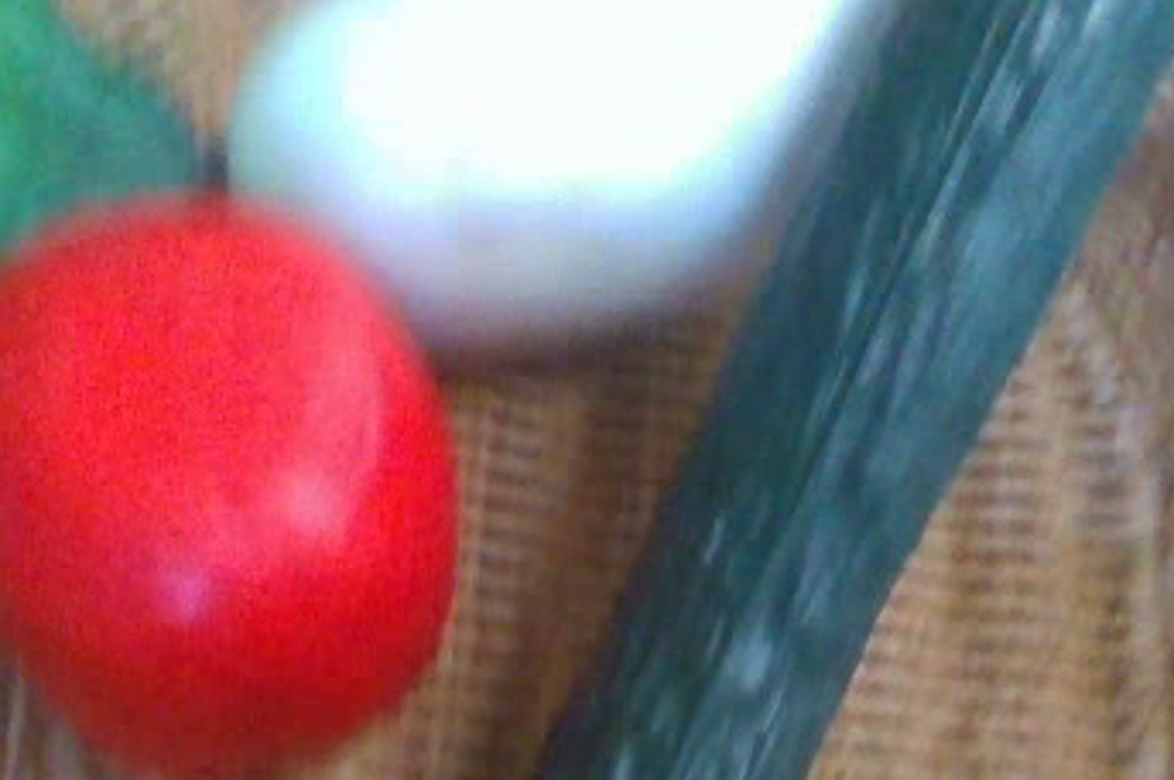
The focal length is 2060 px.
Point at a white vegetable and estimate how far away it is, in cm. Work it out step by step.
Position in the image: (556, 121)
Endpoints: (253, 194), (842, 71)
Size in pixels = √((842 − 253)² + (194 − 71)²) = 602 px
Actual size ≈ 8.7 cm
Depth = focal length × actual size ÷ size in pixels = 2060 × 8.7 ÷ 602 = 29.8 cm
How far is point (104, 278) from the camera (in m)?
0.28
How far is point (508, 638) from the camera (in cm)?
32.3
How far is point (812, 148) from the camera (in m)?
0.30
